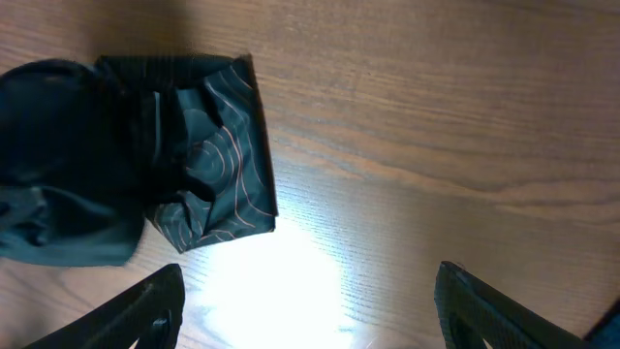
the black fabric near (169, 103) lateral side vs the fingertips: Left
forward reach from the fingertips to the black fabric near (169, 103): 0.273 meters
